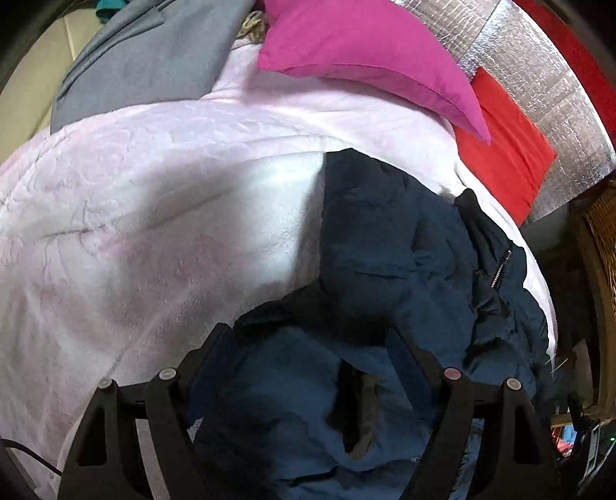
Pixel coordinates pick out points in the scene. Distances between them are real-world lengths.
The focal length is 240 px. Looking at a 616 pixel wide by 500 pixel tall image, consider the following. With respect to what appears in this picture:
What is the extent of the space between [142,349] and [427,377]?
15.7 centimetres

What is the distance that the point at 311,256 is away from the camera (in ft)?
0.632

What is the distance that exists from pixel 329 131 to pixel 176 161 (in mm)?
209

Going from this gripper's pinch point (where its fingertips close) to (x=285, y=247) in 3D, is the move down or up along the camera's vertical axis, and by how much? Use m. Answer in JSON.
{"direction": "up", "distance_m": 0.047}

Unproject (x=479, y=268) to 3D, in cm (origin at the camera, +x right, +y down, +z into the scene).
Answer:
(22.2, 0.6, 24.6)

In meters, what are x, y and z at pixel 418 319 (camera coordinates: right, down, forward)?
(0.081, 0.041, 0.155)

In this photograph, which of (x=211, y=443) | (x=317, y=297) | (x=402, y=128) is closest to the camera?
(x=211, y=443)

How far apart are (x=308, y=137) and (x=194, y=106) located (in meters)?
0.161

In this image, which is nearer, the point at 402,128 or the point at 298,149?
the point at 298,149

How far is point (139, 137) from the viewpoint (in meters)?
0.185

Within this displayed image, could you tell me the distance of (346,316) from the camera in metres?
0.150

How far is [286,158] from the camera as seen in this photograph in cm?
22.9

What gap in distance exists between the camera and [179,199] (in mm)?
170

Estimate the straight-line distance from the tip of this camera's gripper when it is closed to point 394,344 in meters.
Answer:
0.051

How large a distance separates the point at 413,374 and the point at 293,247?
13.5 cm

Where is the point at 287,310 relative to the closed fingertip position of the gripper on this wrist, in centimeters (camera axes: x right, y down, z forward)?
(-1.2, -0.4, 1.9)

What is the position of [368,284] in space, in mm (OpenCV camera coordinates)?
(43, 14, 162)

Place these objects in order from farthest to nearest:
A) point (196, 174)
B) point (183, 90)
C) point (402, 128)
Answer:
point (402, 128) > point (183, 90) > point (196, 174)

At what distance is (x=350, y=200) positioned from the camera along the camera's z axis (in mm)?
194

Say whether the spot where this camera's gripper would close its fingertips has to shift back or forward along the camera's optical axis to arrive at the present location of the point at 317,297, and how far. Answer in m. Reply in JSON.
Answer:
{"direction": "forward", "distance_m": 0.027}

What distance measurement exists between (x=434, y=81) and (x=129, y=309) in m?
0.405

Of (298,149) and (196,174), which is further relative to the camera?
(298,149)

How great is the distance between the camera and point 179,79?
21.2cm

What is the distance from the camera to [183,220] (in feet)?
0.537

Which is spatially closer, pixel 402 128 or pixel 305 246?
pixel 305 246

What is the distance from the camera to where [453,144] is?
0.356 m

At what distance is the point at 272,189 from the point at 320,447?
0.212m
